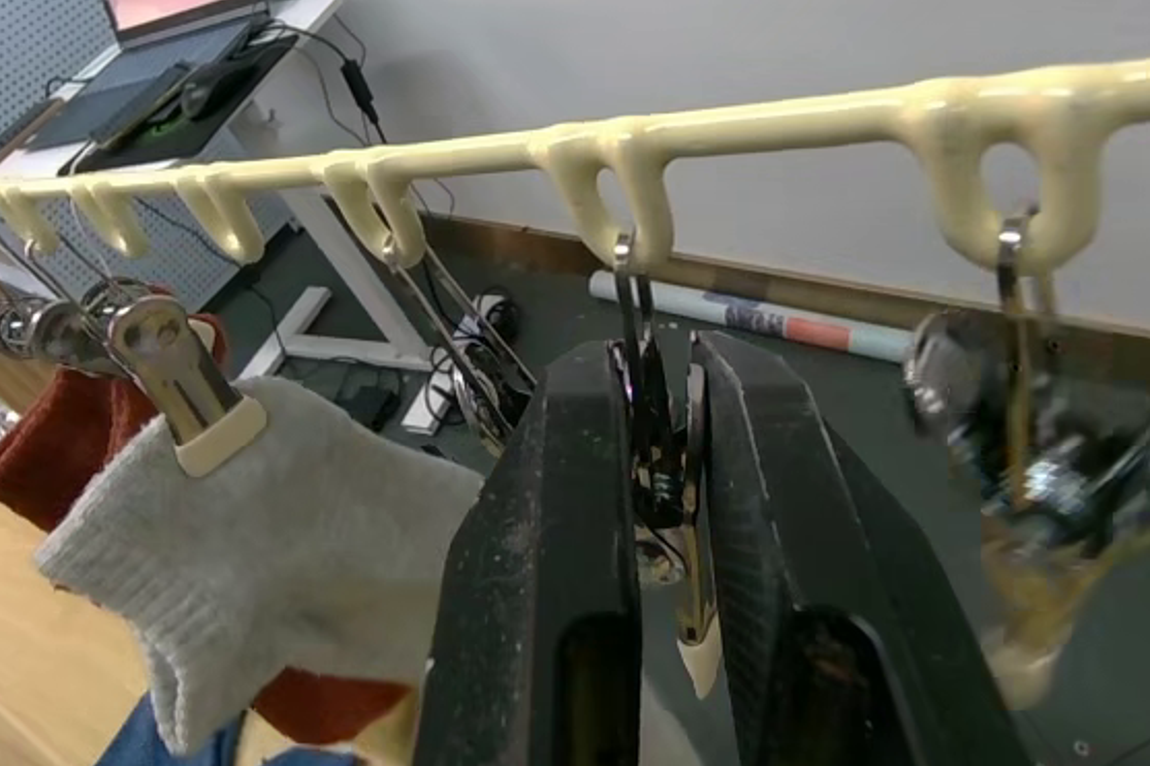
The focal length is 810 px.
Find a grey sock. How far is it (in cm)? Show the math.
Location: (292, 558)
Opposite edges: (144, 653), (421, 454)
Size in the image = sqrt((421 - 144)^2 + (653 - 454)^2) = 341 px
Actual size ≈ 8.7 cm
Depth = focal length * actual size / size in the image = 810 * 8.7 / 341 = 20.7 cm
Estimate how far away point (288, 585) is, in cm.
20.6
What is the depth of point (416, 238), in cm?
12.1
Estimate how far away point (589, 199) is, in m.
0.101
